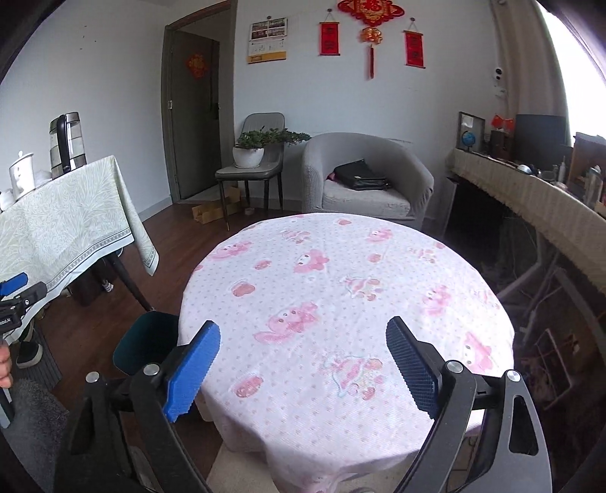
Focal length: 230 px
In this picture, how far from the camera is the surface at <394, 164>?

Approximately 1.317 m

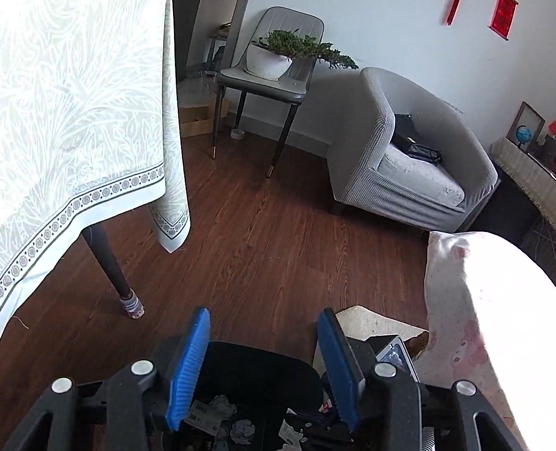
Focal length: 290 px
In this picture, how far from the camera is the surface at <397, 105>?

Approximately 1.382 m

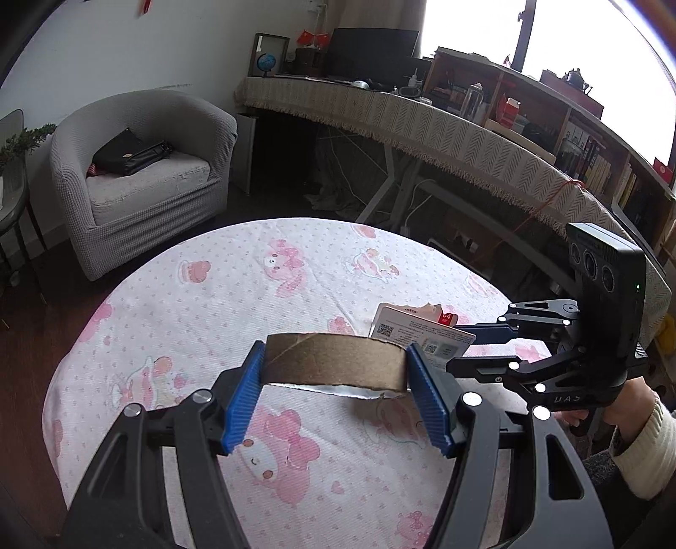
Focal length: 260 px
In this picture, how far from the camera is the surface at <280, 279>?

Approximately 0.242 m

